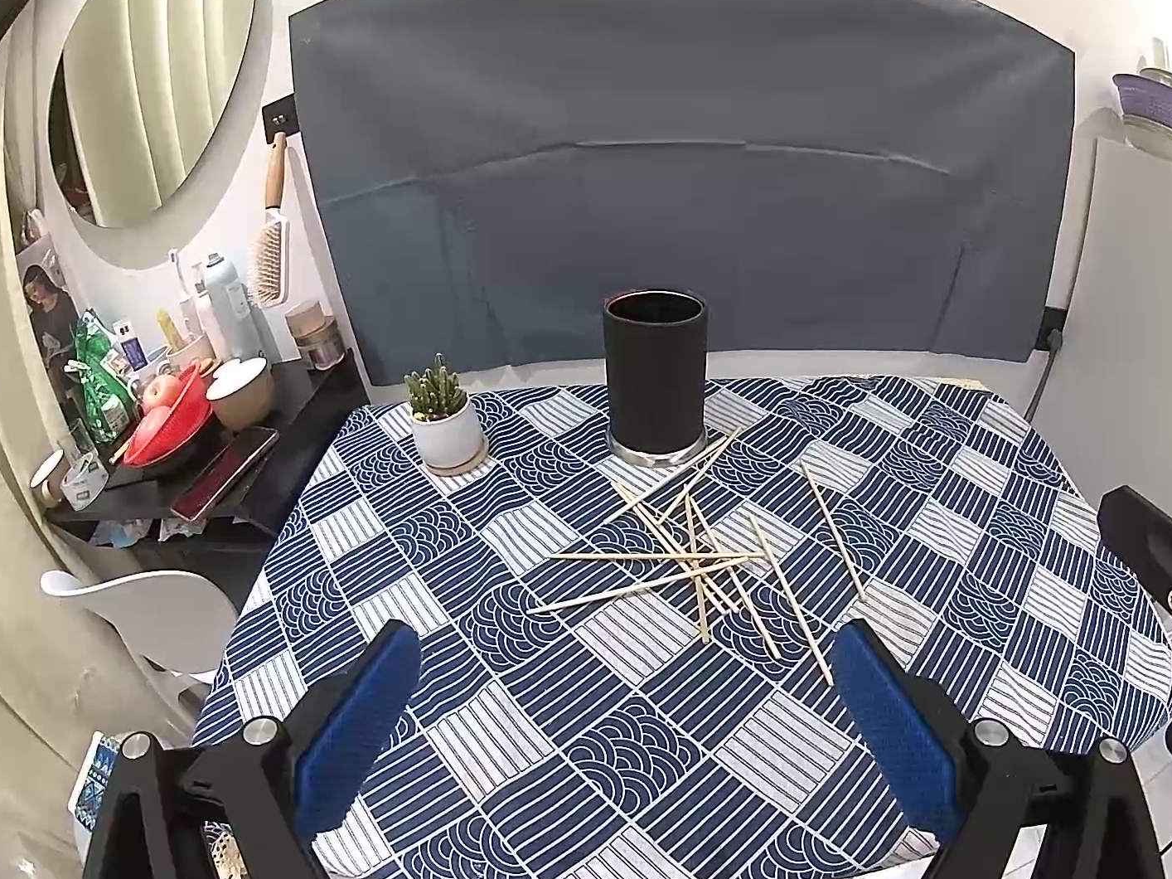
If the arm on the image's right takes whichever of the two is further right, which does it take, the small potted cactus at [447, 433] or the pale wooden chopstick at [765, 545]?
the pale wooden chopstick
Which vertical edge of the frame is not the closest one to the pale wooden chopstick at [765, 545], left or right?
left
